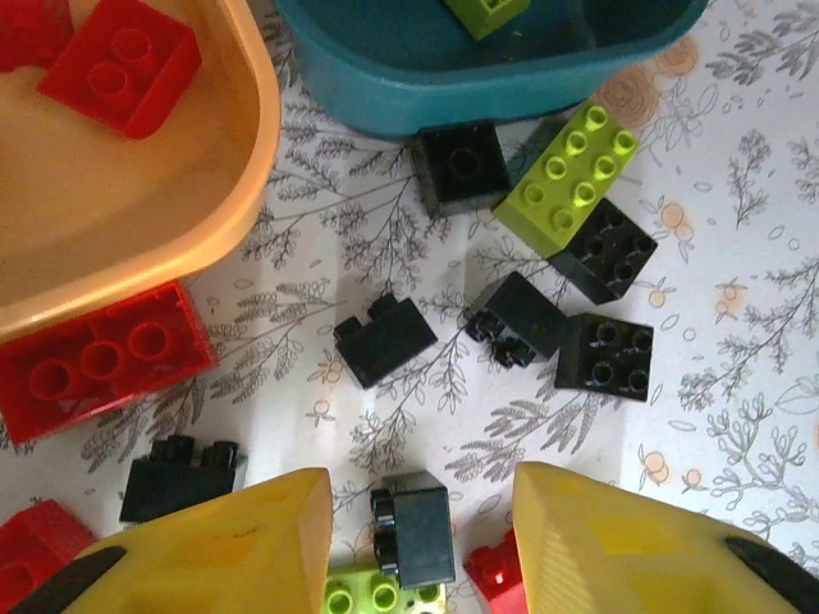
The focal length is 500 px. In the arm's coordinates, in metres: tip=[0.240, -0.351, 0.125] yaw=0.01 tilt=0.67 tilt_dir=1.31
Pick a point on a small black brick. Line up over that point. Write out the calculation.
Small black brick: at (420, 525)
Where the gripper would land: (366, 445)
Gap right in the image ≈ 0.015 m
Gap up in the image ≈ -0.024 m
Image right, in the arm's axes = (cos(yaw), sin(yaw)) = (cos(0.01), sin(0.01)) = (1.000, 0.010)
Image up, in the arm's axes = (-sin(yaw), cos(yaw)) = (-0.010, 1.000)
Move = gap right × image right + gap up × image up = 0.015 × (1.000, 0.010) + (-0.024) × (-0.010, 1.000) = (0.015, -0.024) m
New position = tip + move = (0.240, -0.351) + (0.015, -0.024) = (0.255, -0.375) m
Length of the move = √(0.015² + (-0.024)²) = 0.028 m
Lined up to begin with (within 0.02 m)? 0.028 ≥ 0.02, so no
